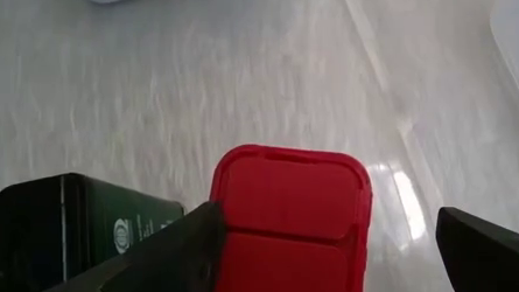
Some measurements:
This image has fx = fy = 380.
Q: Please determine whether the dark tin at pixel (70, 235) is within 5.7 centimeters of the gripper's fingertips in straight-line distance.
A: no
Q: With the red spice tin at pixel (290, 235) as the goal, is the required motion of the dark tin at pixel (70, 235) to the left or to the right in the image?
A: right
